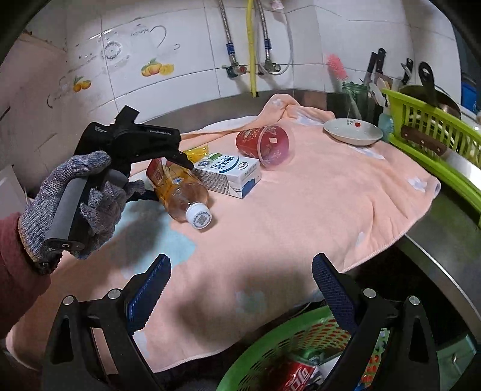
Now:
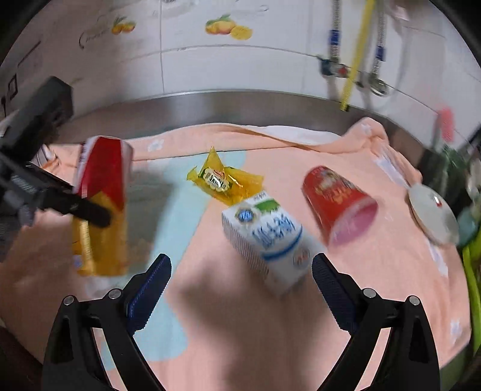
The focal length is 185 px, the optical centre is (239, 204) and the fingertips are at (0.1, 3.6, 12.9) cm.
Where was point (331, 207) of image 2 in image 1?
[252, 141]
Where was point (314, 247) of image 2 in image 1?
[248, 160]
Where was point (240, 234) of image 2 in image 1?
[203, 170]
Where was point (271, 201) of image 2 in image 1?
[217, 154]
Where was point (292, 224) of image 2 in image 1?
[232, 157]
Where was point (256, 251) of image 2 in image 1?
[215, 172]
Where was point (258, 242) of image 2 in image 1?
[215, 168]
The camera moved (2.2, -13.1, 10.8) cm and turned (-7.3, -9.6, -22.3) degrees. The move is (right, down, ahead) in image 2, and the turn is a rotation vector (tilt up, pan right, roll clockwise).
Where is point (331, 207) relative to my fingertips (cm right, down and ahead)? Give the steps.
Same point in image 1: (252, 141)
Lens distortion: small
With the camera's turn undone = (252, 141) rotated by (7.3, 9.6, 22.3) degrees = (315, 128)
Shift in y = 128 − 207 = -79 px
Pixels from centre = 128 − 204 = -76 px
Depth = (focal length × move down − pixels from centre × move ahead) / shift = (185 × (-13.1) − (-76) × 10.8) / (-79) = (-2423.5 − (-820.8)) / (-79) = -1602.7 / (-79) = 20.3 cm
Right of the camera ≈ 10.9 cm
Down from the camera ≈ 0.4 cm
Offset = (right, down, depth) − fingertips = (10.9, 0.4, 20.3) − (0.1, 3.6, 12.9) = (10.8, -3.2, 7.4) cm
Between the fingers? no
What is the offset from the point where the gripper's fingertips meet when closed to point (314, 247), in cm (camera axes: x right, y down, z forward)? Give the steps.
Same point in image 1: (248, 160)
Lens distortion: small
With the camera's turn undone = (248, 160) rotated by (7.3, 9.6, 22.3) degrees = (302, 146)
Shift in y = 146 − 247 = -101 px
Pixels from centre = 146 − 204 = -58 px
Depth = (focal length × move down − pixels from centre × move ahead) / shift = (185 × (-13.1) − (-58) × 10.8) / (-101) = (-2423.5 − (-626.4)) / (-101) = -1797.1 / (-101) = 17.8 cm
Right of the camera ≈ 7.7 cm
Down from the camera ≈ 4.4 cm
Offset = (right, down, depth) − fingertips = (7.7, 4.4, 17.8) − (0.1, 3.6, 12.9) = (7.6, 0.8, 4.9) cm
Between the fingers? no
